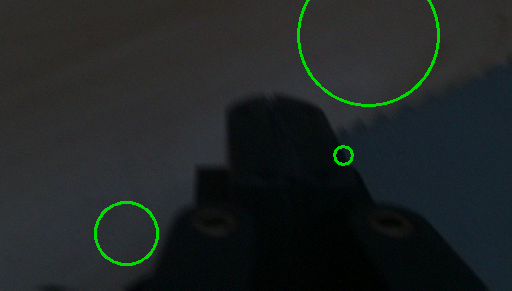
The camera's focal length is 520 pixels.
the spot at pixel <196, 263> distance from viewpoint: 7 cm
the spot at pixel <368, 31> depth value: 19 cm
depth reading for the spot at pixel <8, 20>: 17 cm
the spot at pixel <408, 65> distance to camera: 19 cm
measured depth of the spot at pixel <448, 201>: 17 cm
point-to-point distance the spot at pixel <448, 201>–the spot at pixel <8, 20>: 16 cm
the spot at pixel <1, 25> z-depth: 17 cm
